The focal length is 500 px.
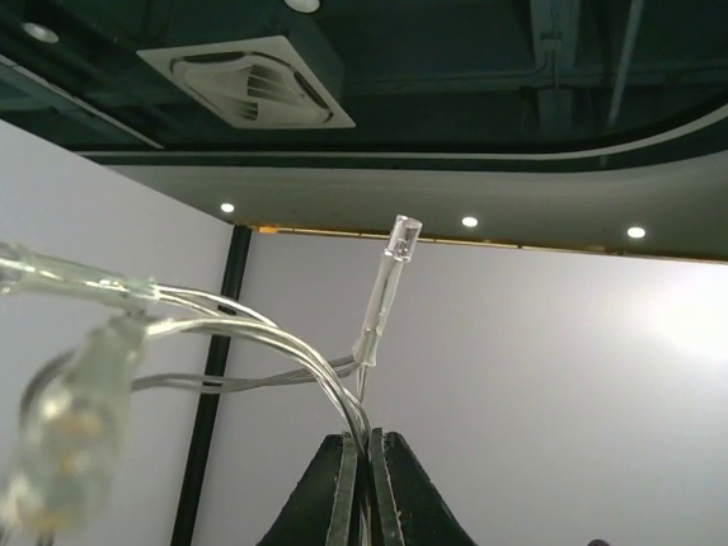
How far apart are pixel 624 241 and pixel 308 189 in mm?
2207

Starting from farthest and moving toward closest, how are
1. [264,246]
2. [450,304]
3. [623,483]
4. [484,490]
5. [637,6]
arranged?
[637,6] → [264,246] → [450,304] → [484,490] → [623,483]

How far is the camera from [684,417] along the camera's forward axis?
728mm

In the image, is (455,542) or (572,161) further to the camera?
(572,161)

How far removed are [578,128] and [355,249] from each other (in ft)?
8.334

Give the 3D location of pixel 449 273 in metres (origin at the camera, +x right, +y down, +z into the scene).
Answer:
(0.154, 0.001, 0.902)

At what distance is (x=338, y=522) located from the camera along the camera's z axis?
0.206ft

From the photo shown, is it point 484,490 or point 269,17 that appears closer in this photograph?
point 484,490

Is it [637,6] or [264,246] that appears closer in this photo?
[264,246]

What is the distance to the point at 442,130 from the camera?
10.617ft

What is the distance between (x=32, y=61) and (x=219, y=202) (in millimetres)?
1500

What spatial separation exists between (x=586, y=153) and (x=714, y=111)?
64.5 cm

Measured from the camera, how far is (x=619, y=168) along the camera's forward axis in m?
2.838

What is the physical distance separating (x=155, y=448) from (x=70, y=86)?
11.086 feet

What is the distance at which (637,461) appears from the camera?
73.6 cm

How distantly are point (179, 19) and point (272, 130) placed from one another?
3.190 feet

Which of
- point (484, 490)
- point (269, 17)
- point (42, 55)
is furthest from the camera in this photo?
point (42, 55)

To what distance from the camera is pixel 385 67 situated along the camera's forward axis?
305.2cm

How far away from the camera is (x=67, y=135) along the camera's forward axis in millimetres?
3860

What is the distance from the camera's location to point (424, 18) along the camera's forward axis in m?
2.659

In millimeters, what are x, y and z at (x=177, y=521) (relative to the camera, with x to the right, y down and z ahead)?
(-371, 493, 971)

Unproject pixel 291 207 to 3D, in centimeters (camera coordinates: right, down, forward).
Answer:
(-55.8, -50.3, 384.6)

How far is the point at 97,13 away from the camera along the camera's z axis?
110.10 inches
